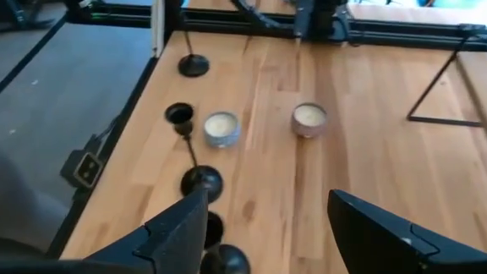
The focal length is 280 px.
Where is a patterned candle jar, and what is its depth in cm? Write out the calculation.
Pixel: (221, 126)
Edge pixels: (205, 129), (240, 129)
Apparent span = 240 - 205 = 35 px
Physical span ≈ 6.1 cm
Distance from the camera = focal length · physical span / apparent span = 280 · 6.1 / 35 = 48.8 cm
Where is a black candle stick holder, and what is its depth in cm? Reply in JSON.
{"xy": [203, 176], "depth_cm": 42.5}
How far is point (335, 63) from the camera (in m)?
0.613
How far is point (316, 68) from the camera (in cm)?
60.1
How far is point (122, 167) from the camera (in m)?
0.465
